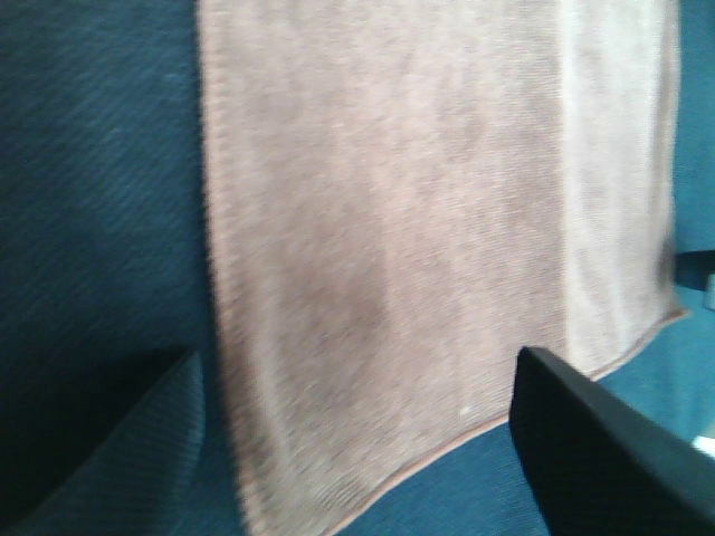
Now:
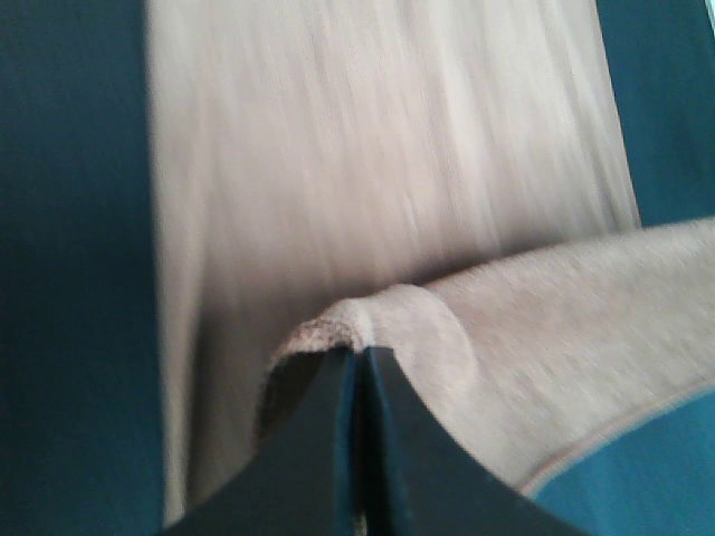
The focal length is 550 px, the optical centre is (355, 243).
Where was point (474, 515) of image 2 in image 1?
on the gripper
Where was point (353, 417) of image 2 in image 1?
on the gripper
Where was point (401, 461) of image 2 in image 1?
on the gripper
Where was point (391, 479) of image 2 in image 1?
on the gripper
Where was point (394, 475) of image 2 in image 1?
on the gripper
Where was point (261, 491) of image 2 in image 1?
on the gripper
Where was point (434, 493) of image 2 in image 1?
on the gripper
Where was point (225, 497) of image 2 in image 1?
on the gripper
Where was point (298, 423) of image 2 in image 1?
on the gripper
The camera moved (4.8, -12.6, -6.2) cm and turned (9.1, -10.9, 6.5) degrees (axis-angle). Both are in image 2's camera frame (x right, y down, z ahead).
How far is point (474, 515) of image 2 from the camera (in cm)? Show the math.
Match in image 1: it moves with the camera, so can't triangulate
Estimated depth ≈ 6.2 cm
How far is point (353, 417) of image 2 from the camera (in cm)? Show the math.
Match in image 1: it moves with the camera, so can't triangulate
Estimated depth ≈ 9.9 cm
